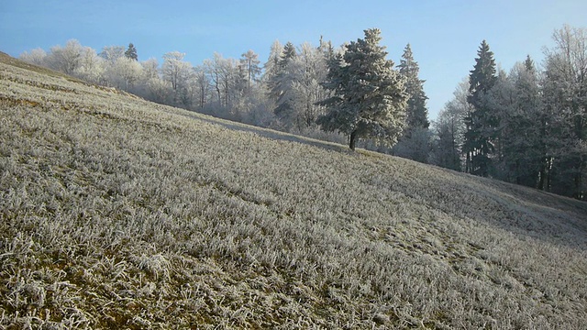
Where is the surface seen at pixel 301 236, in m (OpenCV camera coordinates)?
(0.17, 1.61, 7.11)

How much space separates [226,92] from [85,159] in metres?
66.7

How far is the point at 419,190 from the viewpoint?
17359mm

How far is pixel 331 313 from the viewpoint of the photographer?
188 inches

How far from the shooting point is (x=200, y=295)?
14.1ft

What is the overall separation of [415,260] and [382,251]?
0.91 meters

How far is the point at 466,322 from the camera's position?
5461 mm

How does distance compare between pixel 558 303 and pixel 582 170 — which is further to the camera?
pixel 582 170

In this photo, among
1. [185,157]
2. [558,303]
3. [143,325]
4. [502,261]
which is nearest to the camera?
[143,325]

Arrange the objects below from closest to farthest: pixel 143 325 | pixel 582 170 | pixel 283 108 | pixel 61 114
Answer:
1. pixel 143 325
2. pixel 61 114
3. pixel 582 170
4. pixel 283 108

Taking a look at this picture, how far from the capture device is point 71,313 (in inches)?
133

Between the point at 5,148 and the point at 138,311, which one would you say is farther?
the point at 5,148

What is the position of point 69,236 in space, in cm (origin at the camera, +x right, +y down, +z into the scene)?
(-323, 102, 459)

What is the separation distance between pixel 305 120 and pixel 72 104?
34.1 metres

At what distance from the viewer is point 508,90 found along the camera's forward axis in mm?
41469

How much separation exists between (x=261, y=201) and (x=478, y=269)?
6.26 m

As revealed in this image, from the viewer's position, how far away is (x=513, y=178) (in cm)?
3994

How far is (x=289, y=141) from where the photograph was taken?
23.6 m

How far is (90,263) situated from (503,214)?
63.6 ft

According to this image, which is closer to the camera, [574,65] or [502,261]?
[502,261]

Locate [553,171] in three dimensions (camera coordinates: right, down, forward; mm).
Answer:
(29427, 778, 36031)

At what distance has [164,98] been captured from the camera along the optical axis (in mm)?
76250

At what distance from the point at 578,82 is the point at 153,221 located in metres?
43.1
